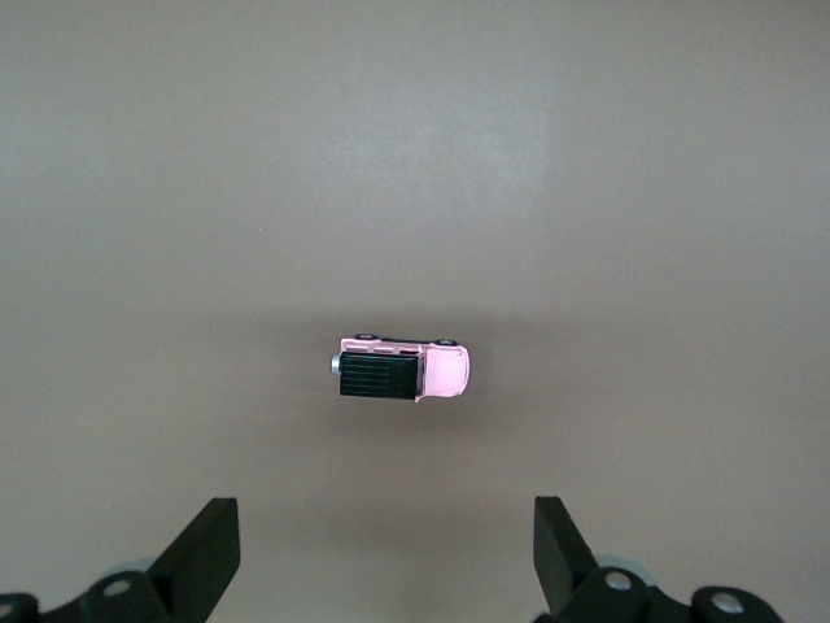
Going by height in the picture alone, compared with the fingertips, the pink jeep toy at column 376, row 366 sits higher.
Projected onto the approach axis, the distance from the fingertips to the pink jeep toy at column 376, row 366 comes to 0.290 m.
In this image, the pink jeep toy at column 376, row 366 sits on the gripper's left.
